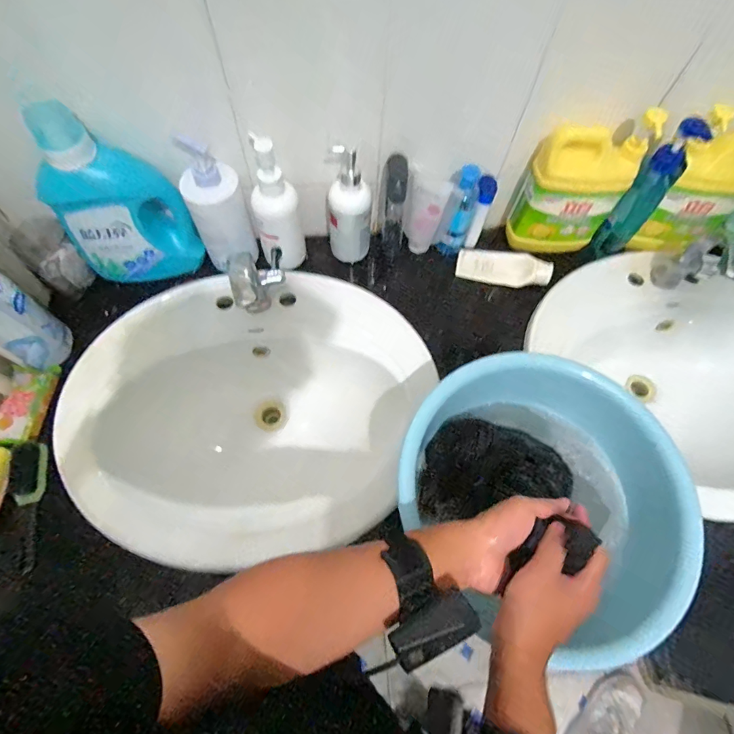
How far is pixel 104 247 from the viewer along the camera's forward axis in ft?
2.06

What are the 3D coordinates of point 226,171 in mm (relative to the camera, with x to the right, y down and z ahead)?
(-197, -276, 597)

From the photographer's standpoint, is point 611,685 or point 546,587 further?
point 611,685

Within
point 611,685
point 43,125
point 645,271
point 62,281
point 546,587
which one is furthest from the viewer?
point 611,685

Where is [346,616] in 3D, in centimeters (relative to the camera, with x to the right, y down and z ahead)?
(-1.7, 20.9, 35.5)

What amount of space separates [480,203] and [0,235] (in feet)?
2.31

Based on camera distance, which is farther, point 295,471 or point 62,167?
point 295,471

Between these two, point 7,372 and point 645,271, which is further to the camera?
point 645,271

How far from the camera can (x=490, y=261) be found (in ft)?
2.44

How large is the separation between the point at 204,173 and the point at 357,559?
1.742ft

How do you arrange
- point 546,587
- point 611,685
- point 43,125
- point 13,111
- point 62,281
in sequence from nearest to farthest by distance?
point 546,587
point 43,125
point 13,111
point 62,281
point 611,685

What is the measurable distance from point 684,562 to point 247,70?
74.9 cm

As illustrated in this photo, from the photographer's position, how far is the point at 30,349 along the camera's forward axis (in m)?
0.58

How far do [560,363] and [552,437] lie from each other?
12.6 cm

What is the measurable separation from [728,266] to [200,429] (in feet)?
2.63

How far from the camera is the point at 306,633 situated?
1.115 feet

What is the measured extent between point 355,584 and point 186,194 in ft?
1.76

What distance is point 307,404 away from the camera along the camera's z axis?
28.35 inches

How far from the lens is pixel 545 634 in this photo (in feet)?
1.16

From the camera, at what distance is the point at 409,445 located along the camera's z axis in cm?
49.5

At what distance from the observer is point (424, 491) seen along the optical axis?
555mm

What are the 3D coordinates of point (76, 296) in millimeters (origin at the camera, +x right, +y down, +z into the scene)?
(-458, -112, 670)

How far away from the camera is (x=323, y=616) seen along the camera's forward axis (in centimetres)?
34.8
